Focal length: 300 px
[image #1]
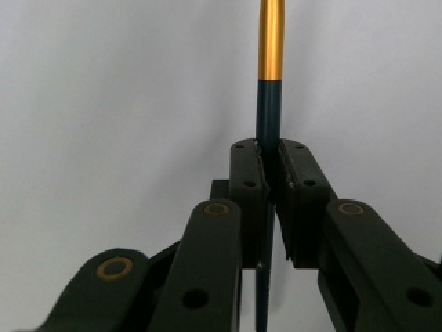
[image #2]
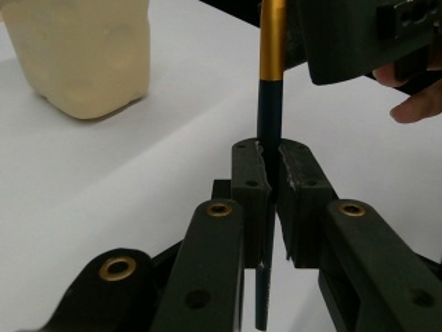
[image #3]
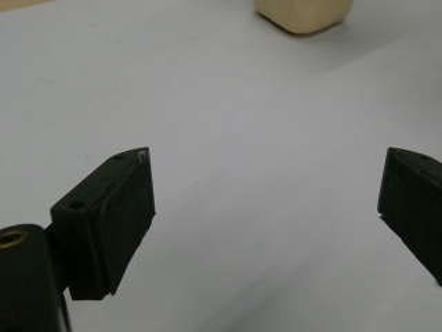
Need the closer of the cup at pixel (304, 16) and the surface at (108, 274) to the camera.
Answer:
the surface at (108, 274)
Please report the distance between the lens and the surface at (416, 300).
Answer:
approximately 13.9 cm
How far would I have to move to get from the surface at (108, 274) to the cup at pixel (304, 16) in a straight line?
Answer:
approximately 27.3 cm
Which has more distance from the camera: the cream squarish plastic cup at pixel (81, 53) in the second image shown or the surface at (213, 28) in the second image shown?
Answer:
the surface at (213, 28) in the second image shown
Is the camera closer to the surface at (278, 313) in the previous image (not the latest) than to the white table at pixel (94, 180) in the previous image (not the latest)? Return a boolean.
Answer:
true
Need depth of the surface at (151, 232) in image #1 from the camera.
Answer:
approximately 14.0 cm
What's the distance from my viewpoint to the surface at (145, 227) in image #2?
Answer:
approximately 20.5 cm
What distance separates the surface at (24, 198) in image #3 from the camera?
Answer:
approximately 18.1 cm
